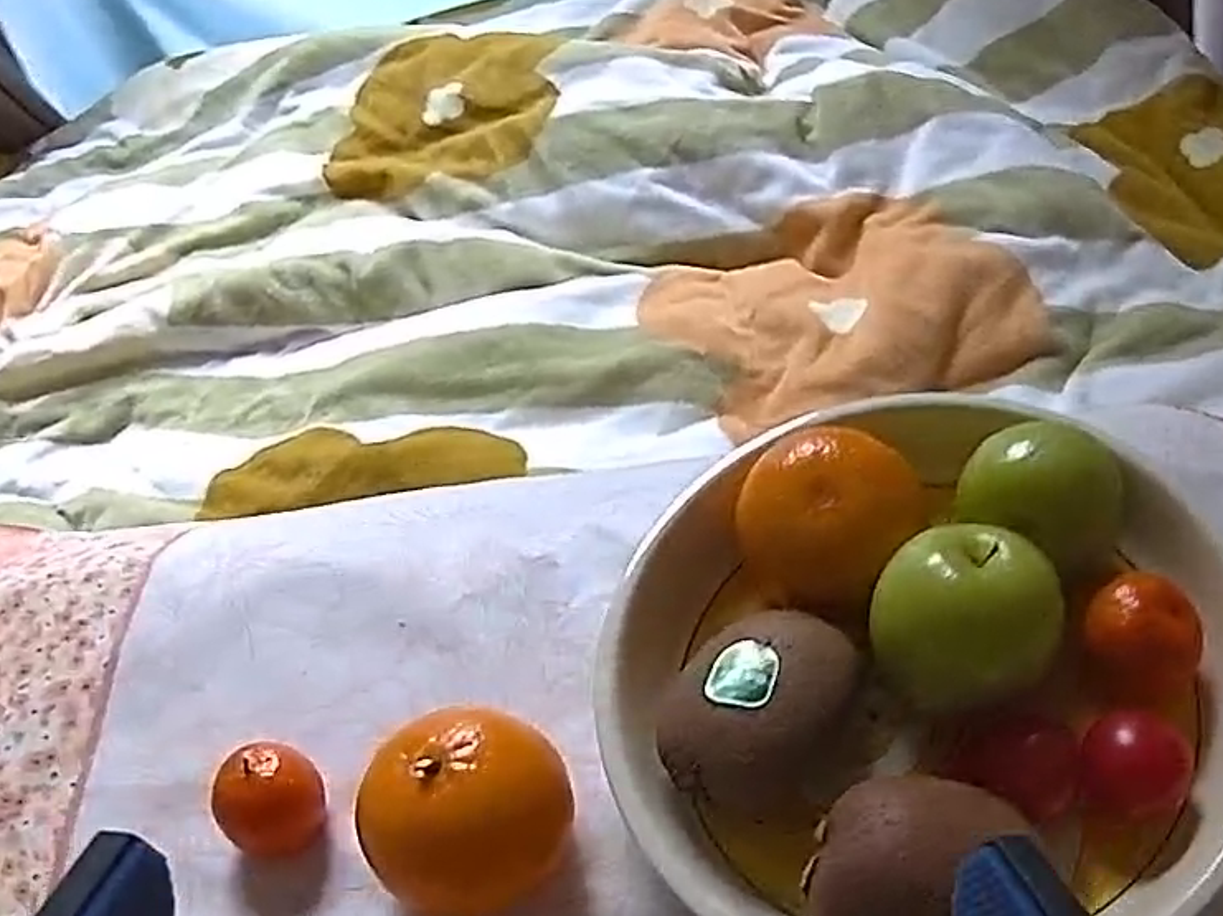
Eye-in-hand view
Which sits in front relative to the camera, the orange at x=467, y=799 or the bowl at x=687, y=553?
The orange sits closer.

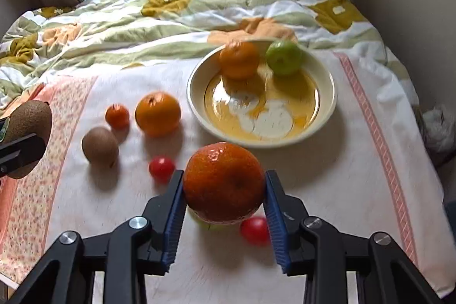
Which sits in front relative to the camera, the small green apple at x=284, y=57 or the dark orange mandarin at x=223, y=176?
The dark orange mandarin sits closer.

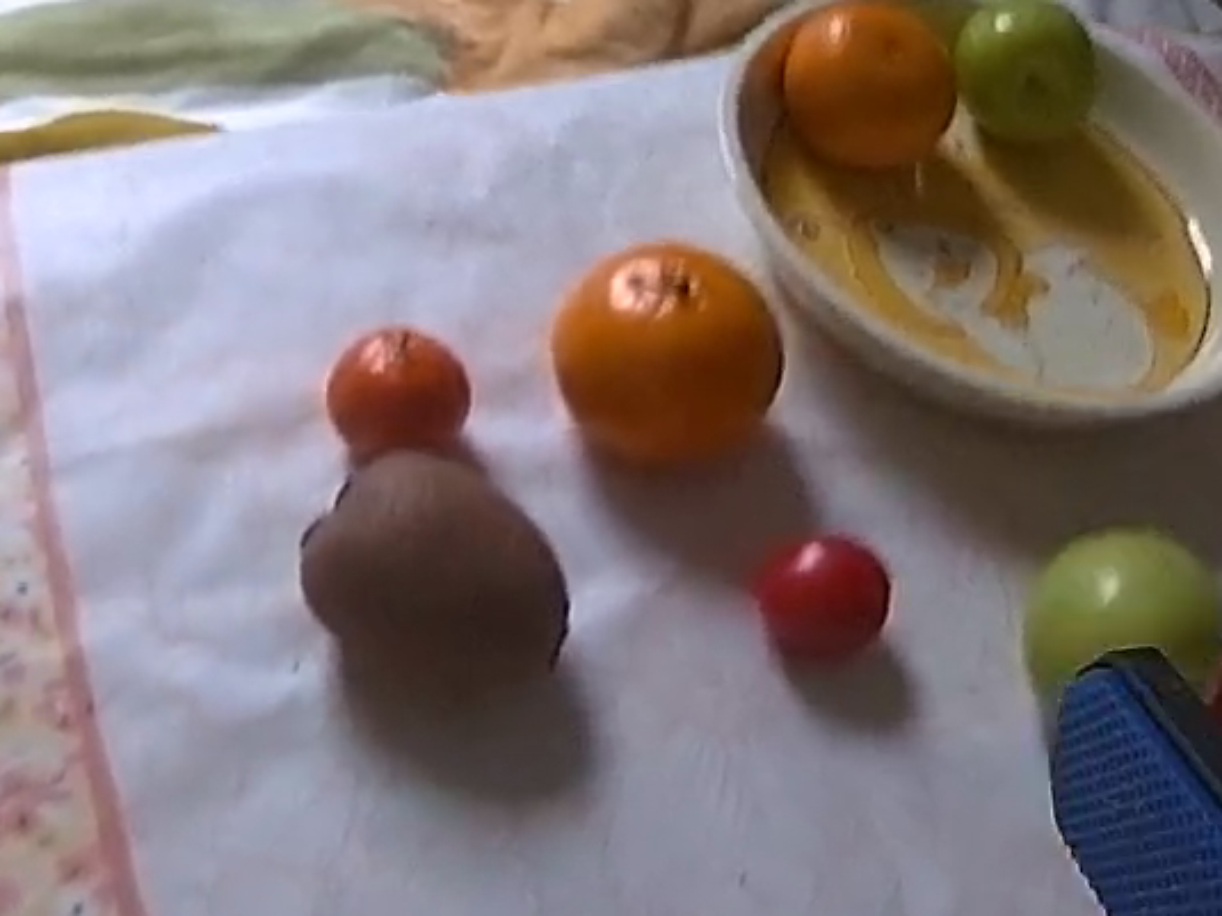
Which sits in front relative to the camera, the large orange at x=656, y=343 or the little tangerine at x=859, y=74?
The large orange sits closer.

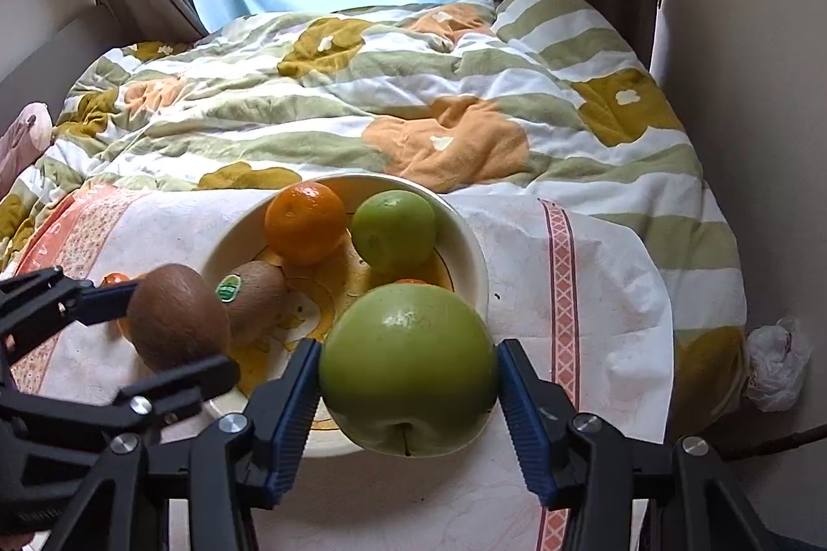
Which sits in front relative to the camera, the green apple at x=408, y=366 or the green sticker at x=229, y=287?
The green apple sits closer.

